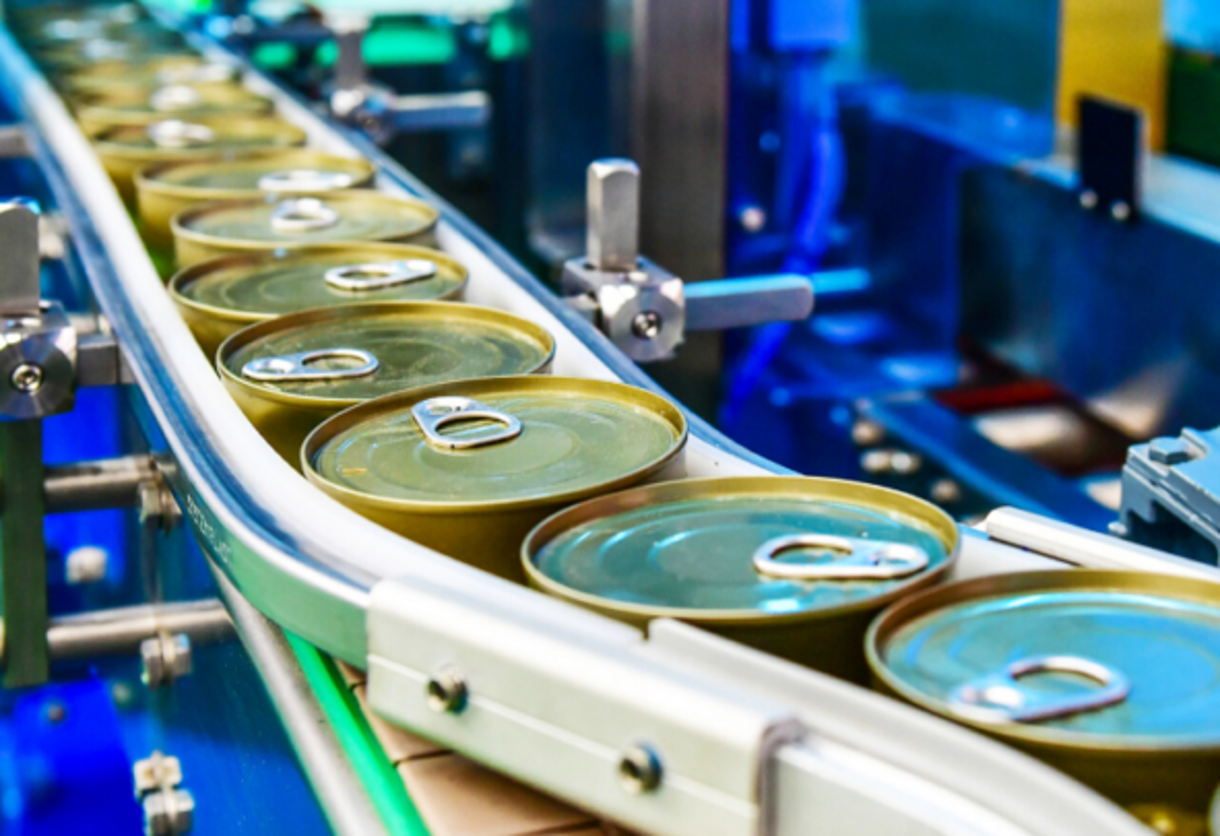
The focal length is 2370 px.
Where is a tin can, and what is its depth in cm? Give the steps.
Pixel: (750, 560)
Edges: (523, 556), (948, 564)
Apparent size = √((948 - 523)² + (564 - 556)²) = 425 px
Real size ≈ 8.0 cm
Distance from the camera = focal length × real size / apparent size = 2370 × 8.0 / 425 = 44.6 cm
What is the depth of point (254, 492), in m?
0.48
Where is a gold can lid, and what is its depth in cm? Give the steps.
Pixel: (494, 442)
Edges: (308, 459), (684, 430)
Apparent size = √((684 - 308)² + (459 - 430)²) = 377 px
Real size ≈ 7.9 cm
Distance from the camera = focal length × real size / apparent size = 2370 × 7.9 / 377 = 49.7 cm
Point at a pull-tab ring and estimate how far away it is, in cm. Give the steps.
Pixel: (1035, 704)
Edges: (950, 702), (1130, 682)
Apparent size = √((1130 - 950)² + (702 - 682)²) = 181 px
Real size ≈ 3.0 cm
Distance from the camera = focal length × real size / apparent size = 2370 × 3.0 / 181 = 39.3 cm
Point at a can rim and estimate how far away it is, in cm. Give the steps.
Pixel: (740, 488)
Edges: (521, 554), (958, 533)
Apparent size = √((958 - 521)² + (554 - 533)²) = 438 px
Real size ≈ 8.6 cm
Distance from the camera = focal length × real size / apparent size = 2370 × 8.6 / 438 = 46.5 cm
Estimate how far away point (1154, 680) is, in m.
0.41
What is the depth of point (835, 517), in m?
0.47
